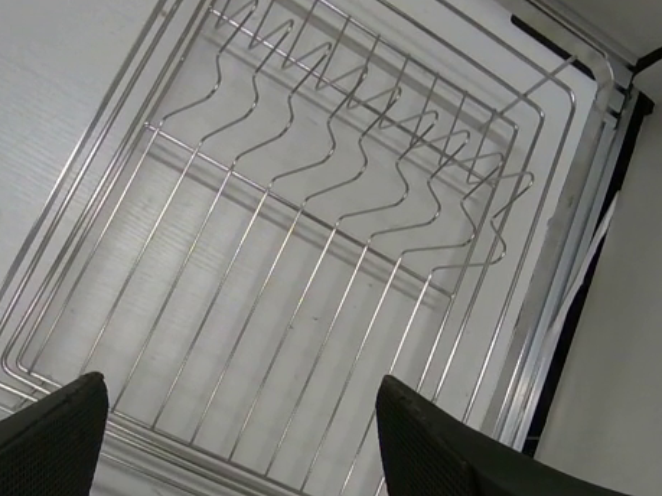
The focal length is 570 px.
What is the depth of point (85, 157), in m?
0.417
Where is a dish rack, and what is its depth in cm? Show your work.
Pixel: (300, 204)
Edges: (86, 131), (509, 343)
Size in pixels = sqrt((509 - 86)^2 + (343 - 131)^2) = 473 px
Physical size: about 39.6 cm
Distance from the camera = focal length * physical size / size in pixels = 570 * 39.6 / 473 = 47.7 cm
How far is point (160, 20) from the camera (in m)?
0.439
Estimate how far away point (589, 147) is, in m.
0.567
